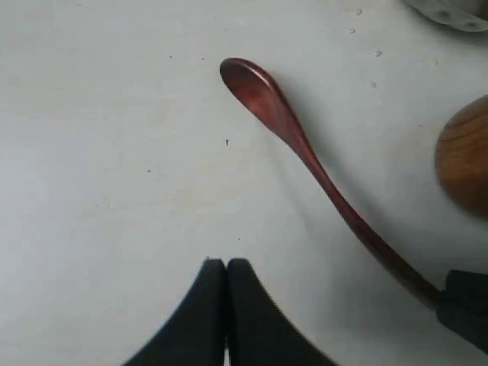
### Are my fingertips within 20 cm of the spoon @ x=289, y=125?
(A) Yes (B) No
(A)

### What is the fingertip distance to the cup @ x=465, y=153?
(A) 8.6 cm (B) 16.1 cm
(B)

